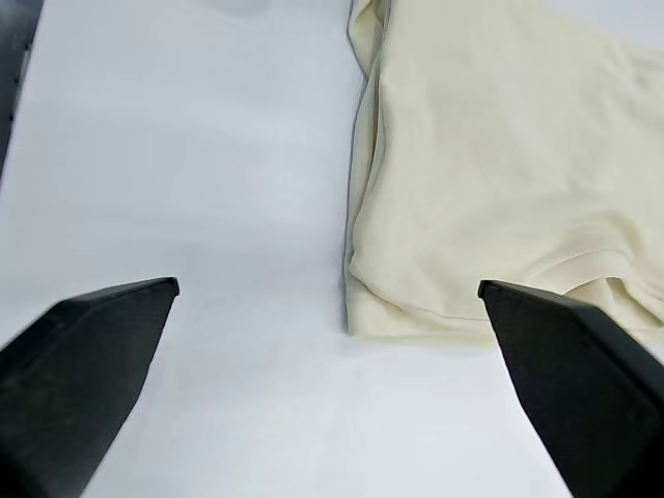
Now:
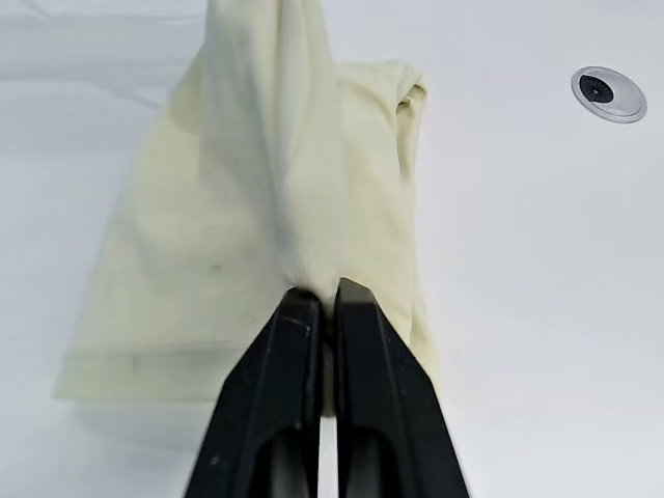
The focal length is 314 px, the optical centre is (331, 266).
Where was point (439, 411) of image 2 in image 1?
on the gripper
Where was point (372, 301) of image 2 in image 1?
on the gripper
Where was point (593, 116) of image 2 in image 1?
out of view
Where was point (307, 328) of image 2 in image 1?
on the gripper
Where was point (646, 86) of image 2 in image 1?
out of view
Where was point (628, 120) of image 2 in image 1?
out of view
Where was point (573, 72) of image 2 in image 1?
out of view
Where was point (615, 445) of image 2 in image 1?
out of view
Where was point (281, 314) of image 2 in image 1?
on the gripper
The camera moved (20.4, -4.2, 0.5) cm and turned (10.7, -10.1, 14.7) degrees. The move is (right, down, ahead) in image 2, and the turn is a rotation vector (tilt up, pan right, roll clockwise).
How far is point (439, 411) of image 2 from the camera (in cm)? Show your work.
In image 1: it moves with the camera, so can't triangulate
Depth by eye ≈ 5.8 cm
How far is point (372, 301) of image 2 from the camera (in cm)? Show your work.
In image 1: it moves with the camera, so can't triangulate
Depth by eye ≈ 7.5 cm
